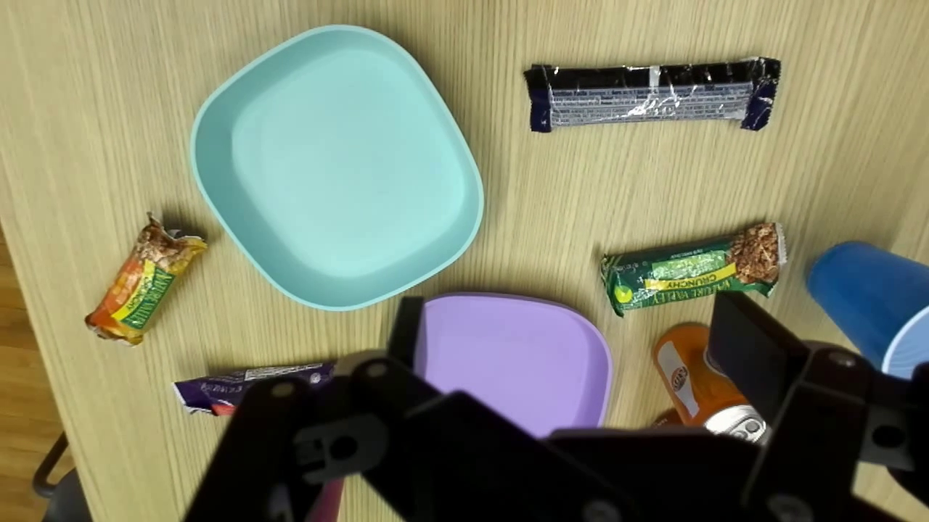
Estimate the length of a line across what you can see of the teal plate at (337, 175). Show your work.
Real size ≈ 18.7 cm
Opposite edges: (263, 55), (412, 285)
Size in pixels = √((412 − 263)² + (285 − 55)²) = 274 px
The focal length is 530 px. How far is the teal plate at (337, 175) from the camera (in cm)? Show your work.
Distance = focal length × real size / size in pixels = 530 × 18.7 / 274 = 36.2 cm
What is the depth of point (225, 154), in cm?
39.1
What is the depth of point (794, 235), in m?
0.405
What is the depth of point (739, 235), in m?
0.394
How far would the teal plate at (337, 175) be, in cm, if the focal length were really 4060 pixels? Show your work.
Distance = focal length × real size / size in pixels = 4060 × 18.7 / 274 = 277.1 cm
